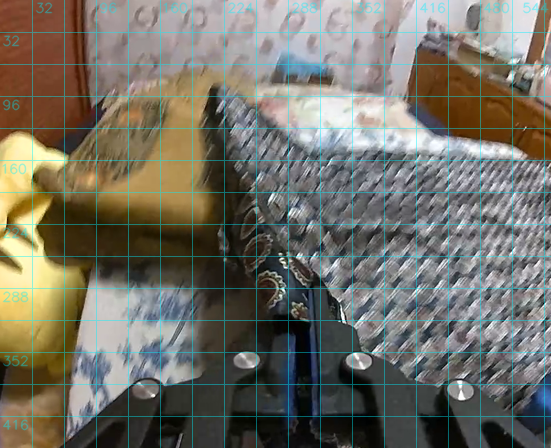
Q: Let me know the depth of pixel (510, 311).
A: Close to 0.214 meters.
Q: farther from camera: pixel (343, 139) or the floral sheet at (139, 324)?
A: I think pixel (343, 139).
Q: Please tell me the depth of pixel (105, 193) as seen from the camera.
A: Estimated at 0.208 meters.
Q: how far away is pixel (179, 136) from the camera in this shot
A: Close to 0.281 meters.
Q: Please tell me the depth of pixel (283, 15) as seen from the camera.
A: It's roughly 1.774 meters from the lens.
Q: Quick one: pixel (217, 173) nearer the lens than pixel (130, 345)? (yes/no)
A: no
